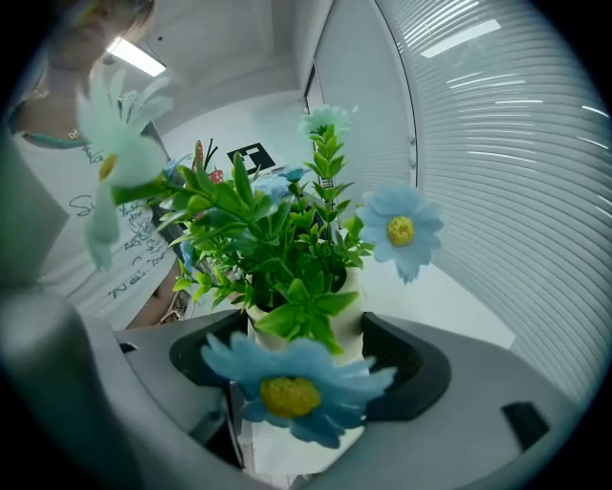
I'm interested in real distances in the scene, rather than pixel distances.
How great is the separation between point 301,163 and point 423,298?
243.8cm

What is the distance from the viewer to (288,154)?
2.15 m

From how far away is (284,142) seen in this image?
80.88 inches

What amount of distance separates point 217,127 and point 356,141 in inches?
94.41

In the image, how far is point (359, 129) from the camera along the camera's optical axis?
78.5cm

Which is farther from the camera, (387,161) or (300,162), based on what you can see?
(300,162)

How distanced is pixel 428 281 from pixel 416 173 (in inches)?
16.85

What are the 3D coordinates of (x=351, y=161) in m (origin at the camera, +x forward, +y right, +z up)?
(1.029, 0.357, 0.638)

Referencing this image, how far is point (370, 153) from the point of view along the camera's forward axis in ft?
2.50

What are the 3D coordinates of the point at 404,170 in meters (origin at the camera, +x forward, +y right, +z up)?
(0.552, 0.450, 0.328)

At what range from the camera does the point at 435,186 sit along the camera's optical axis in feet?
1.38

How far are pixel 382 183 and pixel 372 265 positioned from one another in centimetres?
53.8

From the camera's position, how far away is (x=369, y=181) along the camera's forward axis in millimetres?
863

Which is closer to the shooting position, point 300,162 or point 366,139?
point 366,139

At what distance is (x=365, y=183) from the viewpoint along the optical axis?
91.9 centimetres

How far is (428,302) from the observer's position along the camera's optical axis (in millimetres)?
298

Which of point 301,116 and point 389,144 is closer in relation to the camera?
point 389,144
